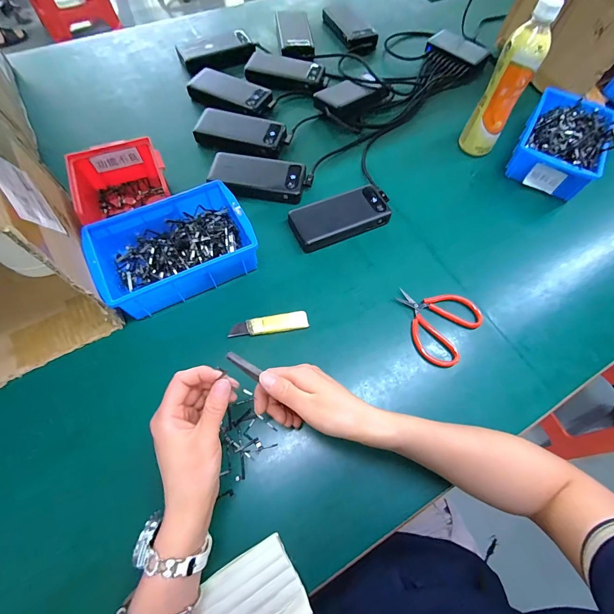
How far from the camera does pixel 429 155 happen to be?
0.62m

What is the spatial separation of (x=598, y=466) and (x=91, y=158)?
92.40 inches

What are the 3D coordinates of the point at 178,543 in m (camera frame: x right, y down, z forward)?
(-0.106, 0.197, 0.265)

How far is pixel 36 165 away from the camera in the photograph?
440 millimetres

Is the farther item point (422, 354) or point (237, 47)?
point (237, 47)

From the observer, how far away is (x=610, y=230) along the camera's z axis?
1.738 ft

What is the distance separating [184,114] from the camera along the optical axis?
0.65 meters

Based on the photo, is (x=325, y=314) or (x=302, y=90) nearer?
(x=325, y=314)

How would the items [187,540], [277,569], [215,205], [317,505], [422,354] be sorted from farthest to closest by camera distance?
1. [215,205]
2. [422,354]
3. [317,505]
4. [277,569]
5. [187,540]

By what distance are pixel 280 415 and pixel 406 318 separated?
0.23m

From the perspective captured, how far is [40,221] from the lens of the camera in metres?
0.35

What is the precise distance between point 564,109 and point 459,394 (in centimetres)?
58.9

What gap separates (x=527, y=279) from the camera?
0.49 metres

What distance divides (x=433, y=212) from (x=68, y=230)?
56.5 cm

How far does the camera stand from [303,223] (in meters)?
0.49

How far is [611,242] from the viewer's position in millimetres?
524

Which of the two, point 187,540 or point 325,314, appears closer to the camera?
point 187,540

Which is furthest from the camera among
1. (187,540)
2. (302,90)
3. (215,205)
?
(302,90)

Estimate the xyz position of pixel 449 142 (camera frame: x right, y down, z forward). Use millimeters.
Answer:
(283, -323, 623)

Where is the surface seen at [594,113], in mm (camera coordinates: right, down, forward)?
(532, -356, 574)

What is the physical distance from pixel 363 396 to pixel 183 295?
11.00 inches

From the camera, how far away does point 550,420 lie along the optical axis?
97.9 cm

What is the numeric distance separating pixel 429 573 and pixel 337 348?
286 millimetres
